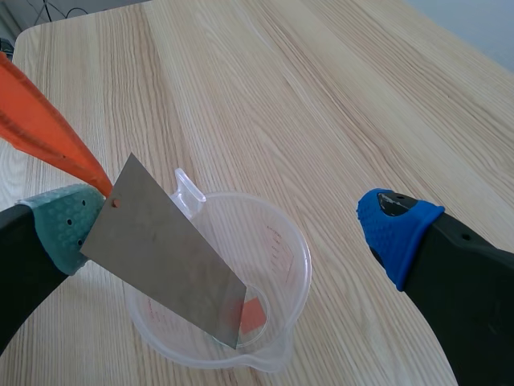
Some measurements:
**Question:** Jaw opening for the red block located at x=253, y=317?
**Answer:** 1.7 cm

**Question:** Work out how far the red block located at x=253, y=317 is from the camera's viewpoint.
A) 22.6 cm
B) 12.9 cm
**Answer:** A

